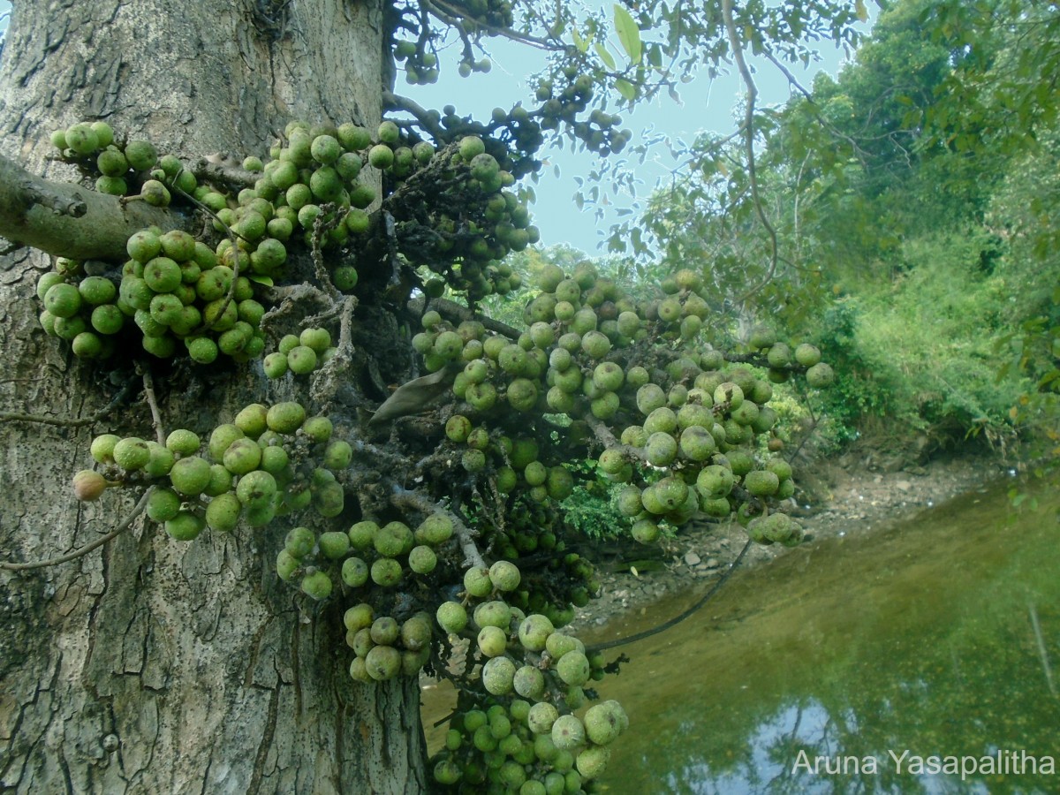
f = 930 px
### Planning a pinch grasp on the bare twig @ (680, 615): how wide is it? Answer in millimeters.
roughly 6 mm

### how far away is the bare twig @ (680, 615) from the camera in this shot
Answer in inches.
roughly 34 in

